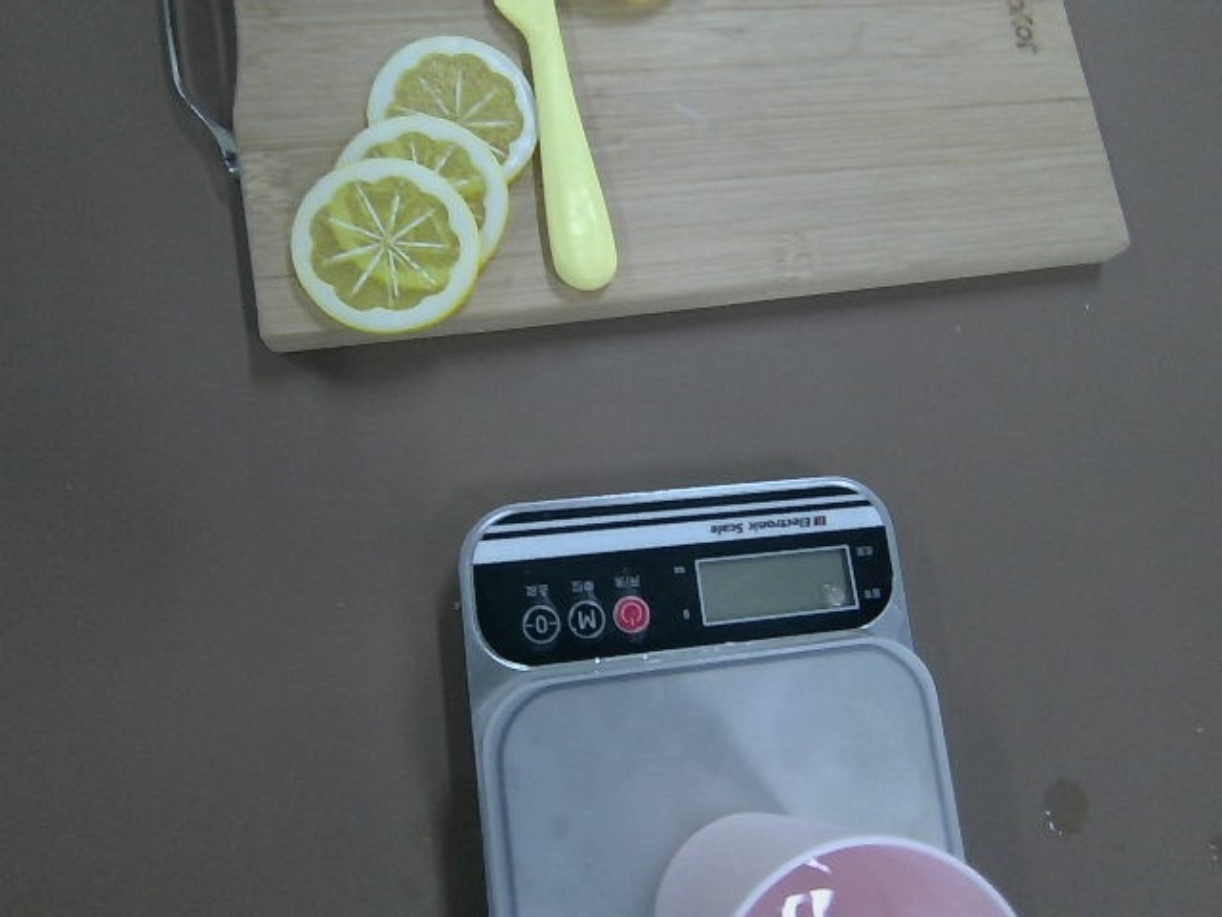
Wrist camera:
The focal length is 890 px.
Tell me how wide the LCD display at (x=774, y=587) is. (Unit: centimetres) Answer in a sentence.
To grasp the LCD display at (x=774, y=587), the gripper must open about 2.2 centimeters.
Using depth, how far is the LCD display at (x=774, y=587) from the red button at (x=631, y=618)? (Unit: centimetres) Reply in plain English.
Straight-line distance, the LCD display at (x=774, y=587) to the red button at (x=631, y=618): 4.9 centimeters.
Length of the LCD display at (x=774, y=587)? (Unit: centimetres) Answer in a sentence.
In the real world, the longest dimension of the LCD display at (x=774, y=587) is about 5.3 centimeters.
